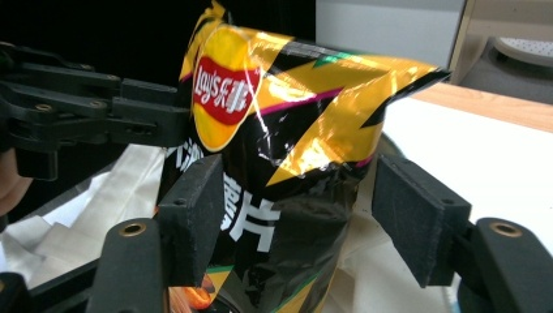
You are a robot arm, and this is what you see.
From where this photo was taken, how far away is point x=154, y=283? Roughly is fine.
Around 2 inches.
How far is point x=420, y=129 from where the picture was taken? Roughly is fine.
It's about 13 inches away.
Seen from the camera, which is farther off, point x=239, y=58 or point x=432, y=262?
It would be point x=239, y=58.
